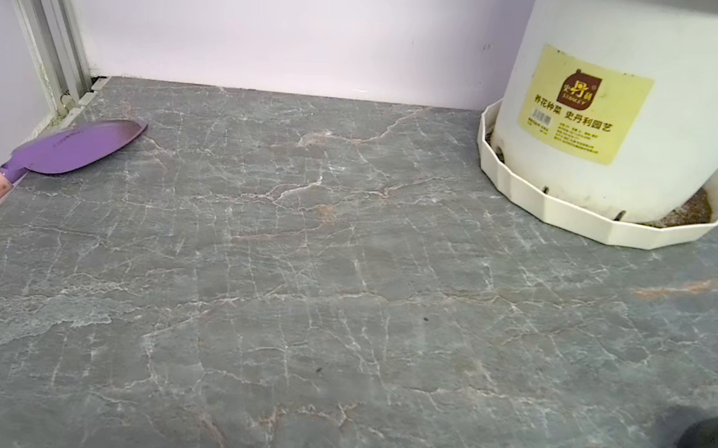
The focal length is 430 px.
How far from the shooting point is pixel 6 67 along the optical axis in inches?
12.68

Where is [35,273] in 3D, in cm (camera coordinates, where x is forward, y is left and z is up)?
(22.1, 18.9, -2.7)

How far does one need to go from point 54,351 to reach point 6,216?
0.387ft

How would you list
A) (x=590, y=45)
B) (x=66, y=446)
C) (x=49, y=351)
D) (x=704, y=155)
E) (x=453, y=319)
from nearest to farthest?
(x=66, y=446)
(x=49, y=351)
(x=453, y=319)
(x=590, y=45)
(x=704, y=155)

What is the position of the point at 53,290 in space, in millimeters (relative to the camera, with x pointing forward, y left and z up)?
(215, 173, -35)

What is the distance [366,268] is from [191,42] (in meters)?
0.290

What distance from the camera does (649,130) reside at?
27.9 cm

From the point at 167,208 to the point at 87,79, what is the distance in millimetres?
238

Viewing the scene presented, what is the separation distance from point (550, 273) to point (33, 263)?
0.313m

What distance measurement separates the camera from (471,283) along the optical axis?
0.893 feet

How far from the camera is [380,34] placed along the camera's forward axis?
16.28 inches

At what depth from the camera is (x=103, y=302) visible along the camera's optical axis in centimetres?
21.6

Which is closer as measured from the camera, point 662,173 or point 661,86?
point 661,86

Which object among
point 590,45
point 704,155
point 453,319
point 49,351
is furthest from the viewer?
point 704,155

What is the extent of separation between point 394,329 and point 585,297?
0.117 metres

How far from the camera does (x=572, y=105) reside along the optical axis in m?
0.291

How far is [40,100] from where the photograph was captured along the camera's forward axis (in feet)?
1.185

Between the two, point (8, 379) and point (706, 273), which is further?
point (706, 273)

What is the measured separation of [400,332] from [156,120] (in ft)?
0.869

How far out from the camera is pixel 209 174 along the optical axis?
30.9 cm

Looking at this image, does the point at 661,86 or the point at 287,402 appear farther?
the point at 661,86

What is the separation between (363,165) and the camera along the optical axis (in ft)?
1.128

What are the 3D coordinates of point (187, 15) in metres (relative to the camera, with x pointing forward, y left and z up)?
(0.394, 0.162, 0.183)
